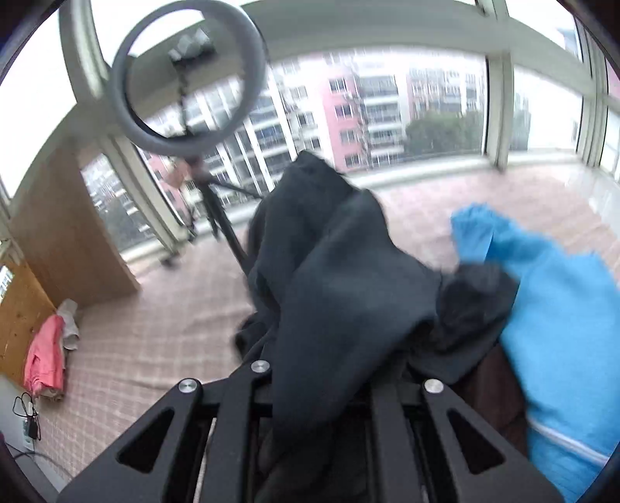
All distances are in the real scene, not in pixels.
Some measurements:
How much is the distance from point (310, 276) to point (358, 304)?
19 mm

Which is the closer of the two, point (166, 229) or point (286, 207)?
point (286, 207)

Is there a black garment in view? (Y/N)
Y

